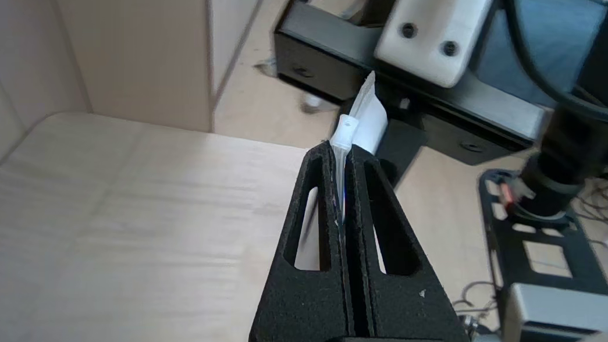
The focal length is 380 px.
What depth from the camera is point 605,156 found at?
0.48 meters

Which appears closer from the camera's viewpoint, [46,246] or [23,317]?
[23,317]

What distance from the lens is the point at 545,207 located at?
559 mm

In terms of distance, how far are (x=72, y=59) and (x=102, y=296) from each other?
215 millimetres

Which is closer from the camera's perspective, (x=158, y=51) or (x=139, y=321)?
(x=139, y=321)

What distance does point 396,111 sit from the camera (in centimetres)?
16.9

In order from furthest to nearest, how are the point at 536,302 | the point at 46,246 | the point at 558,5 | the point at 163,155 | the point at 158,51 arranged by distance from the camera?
the point at 558,5 → the point at 536,302 → the point at 163,155 → the point at 158,51 → the point at 46,246

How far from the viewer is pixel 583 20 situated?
4.202 feet

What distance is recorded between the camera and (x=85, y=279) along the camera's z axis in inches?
10.90

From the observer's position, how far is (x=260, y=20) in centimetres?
204.6

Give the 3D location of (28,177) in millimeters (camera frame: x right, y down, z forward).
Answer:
(-242, 5, 330)

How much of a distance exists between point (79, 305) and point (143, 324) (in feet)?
0.16

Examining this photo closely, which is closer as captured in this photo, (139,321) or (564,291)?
(139,321)

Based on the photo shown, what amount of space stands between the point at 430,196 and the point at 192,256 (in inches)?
50.53

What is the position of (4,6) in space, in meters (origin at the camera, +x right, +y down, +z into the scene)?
(-0.241, -0.133, 0.302)

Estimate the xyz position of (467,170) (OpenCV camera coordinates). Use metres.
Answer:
(0.690, -0.001, 1.582)

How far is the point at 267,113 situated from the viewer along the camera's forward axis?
152.8 centimetres

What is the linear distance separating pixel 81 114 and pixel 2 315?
20.8 cm

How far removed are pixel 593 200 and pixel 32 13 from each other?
1.84 meters

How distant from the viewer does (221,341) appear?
262mm

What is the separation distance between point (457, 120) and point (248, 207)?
0.726 ft

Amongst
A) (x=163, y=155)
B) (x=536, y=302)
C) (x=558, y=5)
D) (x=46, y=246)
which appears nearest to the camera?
(x=46, y=246)

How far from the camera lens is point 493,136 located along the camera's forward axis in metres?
0.16
